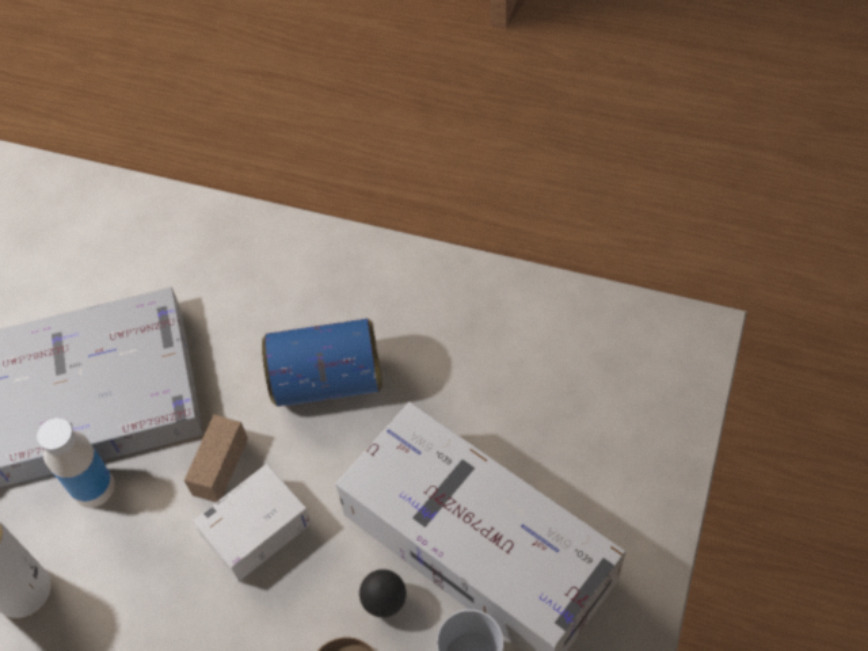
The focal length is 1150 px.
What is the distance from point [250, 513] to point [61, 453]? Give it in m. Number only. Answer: 0.176
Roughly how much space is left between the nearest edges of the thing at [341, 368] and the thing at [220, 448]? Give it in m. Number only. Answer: 0.035
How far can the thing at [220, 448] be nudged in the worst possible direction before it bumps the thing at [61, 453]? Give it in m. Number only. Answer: 0.078
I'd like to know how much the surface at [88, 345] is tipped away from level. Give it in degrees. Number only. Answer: 0
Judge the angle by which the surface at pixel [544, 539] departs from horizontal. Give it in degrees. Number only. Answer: 0
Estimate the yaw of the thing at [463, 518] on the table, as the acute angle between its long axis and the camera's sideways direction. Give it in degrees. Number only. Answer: 39
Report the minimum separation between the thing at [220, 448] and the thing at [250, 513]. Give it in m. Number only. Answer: 0.015
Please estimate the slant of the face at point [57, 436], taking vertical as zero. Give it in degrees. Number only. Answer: 90
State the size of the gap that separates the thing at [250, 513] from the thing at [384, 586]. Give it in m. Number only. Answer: 0.083
